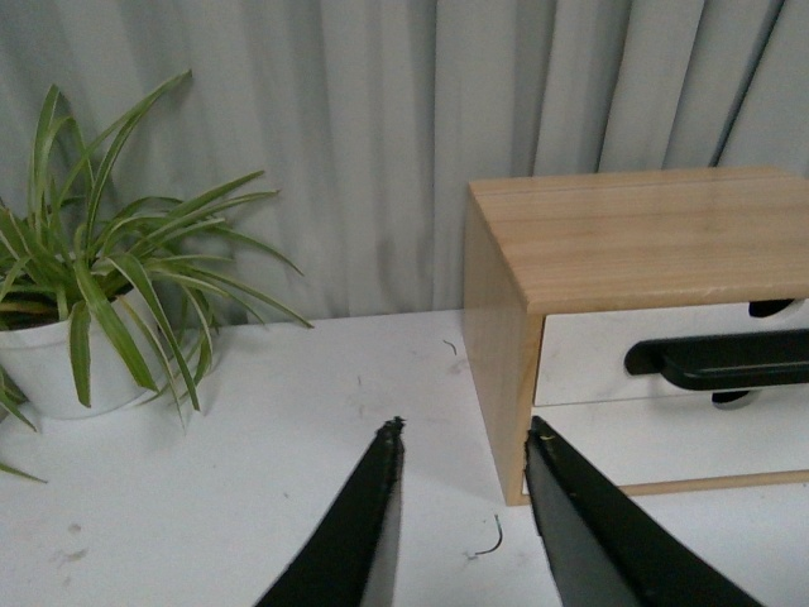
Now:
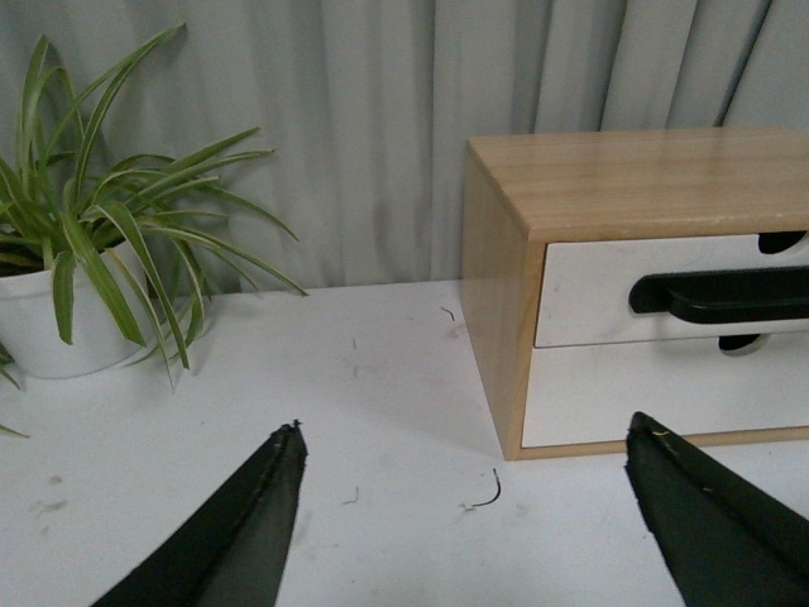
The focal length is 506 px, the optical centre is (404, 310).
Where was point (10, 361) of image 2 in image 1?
[25, 400]
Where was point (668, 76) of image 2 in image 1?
[665, 116]
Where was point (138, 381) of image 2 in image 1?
[150, 421]
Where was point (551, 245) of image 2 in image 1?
[549, 317]
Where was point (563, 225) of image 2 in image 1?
[560, 298]
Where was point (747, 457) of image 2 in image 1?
[742, 500]
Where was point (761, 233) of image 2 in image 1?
[751, 301]
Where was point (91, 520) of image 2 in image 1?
[110, 570]
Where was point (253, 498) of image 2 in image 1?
on the gripper
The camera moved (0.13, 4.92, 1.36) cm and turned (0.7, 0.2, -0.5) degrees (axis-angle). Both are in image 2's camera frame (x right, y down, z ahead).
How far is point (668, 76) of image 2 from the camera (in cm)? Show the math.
Same point in image 1: (665, 116)
Lens distortion: small
Without the rotation = (665, 116) rotated by (-0.7, -0.2, 0.5) degrees = (663, 126)
Disparity in y = 126 - 76 = 50 px
Pixels from centre = 126 - 310 = -184 px
Depth = (focal length * move down - pixels from centre * move ahead) / disparity = (506 * 4.92 - (-184) * 1.36) / 50 = (2489.52 - (-250.24)) / 50 = 2739.76 / 50 = 54.8 cm
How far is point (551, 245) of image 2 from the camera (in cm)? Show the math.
Same point in image 1: (549, 317)
Lens distortion: small
Without the rotation = (549, 317) rotated by (-0.7, -0.2, 0.5) degrees = (547, 324)
Disparity in y = 324 - 245 = 79 px
Pixels from centre = 324 - 310 = 14 px
Depth = (focal length * move down - pixels from centre * move ahead) / disparity = (506 * 4.92 - 14 * 1.36) / 79 = (2489.52 - 19.04) / 79 = 2470.48 / 79 = 31.3 cm
